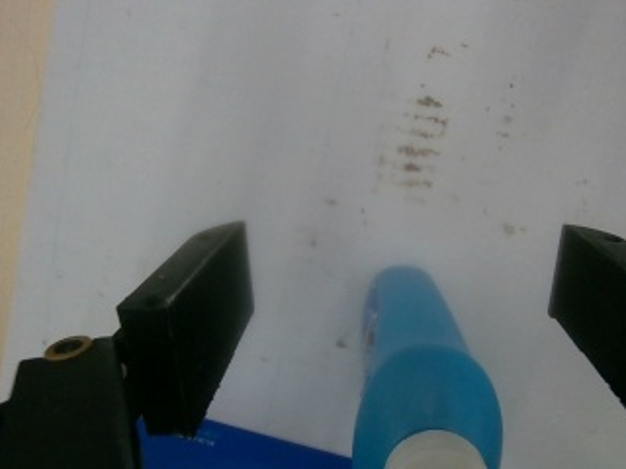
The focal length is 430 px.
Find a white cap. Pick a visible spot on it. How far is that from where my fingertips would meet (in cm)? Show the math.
Where the fingertips would meet: at (398, 259), depth ≈ 11.2 cm
White cap: at (433, 450), depth ≈ 12.2 cm
Ahead = object depth - fingertip depth = 12.2 - 11.2 = 1.0 cm
Right of the fingertips ≈ 1.1 cm
Down from the fingertips ≈ 5.6 cm
Straight-line distance = sqrt(ahead^2 + right^2 + down^2) = sqrt(1.0^2 + 1.1^2 + 5.6^2) = 5.8 cm
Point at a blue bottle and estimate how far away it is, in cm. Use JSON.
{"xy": [427, 425], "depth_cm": 13.0}
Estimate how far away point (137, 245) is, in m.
0.303
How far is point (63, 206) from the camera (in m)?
0.301
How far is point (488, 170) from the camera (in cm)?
28.9
